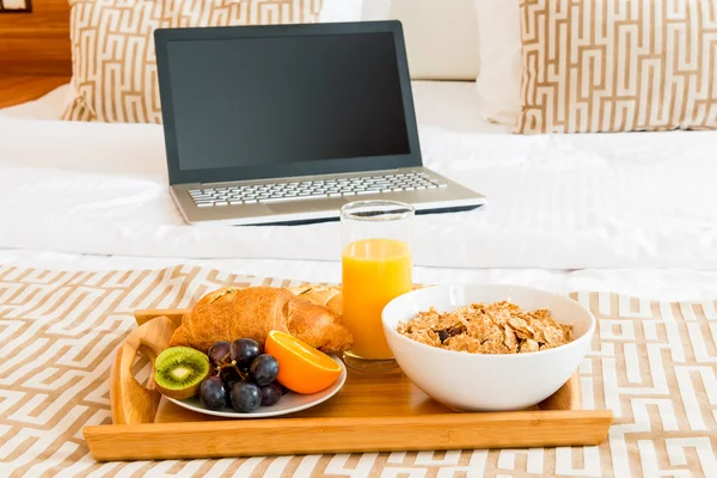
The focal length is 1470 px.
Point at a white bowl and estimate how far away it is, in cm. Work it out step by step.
Location: (485, 368)
Opposite edges: (390, 344), (583, 354)
Apparent size = sqrt((583 - 390)^2 + (354 - 344)^2) = 193 px
Real size: about 15.6 cm
Depth = focal length * real size / apparent size = 1470 * 15.6 / 193 = 118.8 cm
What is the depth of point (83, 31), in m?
2.475
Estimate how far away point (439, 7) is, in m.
2.631
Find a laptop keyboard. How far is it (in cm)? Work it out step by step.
Location: (313, 189)
Opposite edges: (191, 196), (445, 184)
Apparent size = sqrt((445 - 191)^2 + (196 - 184)^2) = 254 px
Real size: about 32.9 cm
Depth = focal length * real size / apparent size = 1470 * 32.9 / 254 = 190.4 cm
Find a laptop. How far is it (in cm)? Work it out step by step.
Location: (293, 122)
Opposite edges: (161, 103), (484, 198)
Apparent size = sqrt((484 - 161)^2 + (198 - 103)^2) = 337 px
Real size: about 47.3 cm
Depth = focal length * real size / apparent size = 1470 * 47.3 / 337 = 206.3 cm
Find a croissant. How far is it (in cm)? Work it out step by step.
Location: (261, 320)
Opposite edges: (184, 318), (344, 325)
Apparent size = sqrt((344 - 184)^2 + (325 - 318)^2) = 160 px
Real size: about 13.9 cm
Depth = focal length * real size / apparent size = 1470 * 13.9 / 160 = 127.7 cm
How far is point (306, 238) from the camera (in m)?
1.686
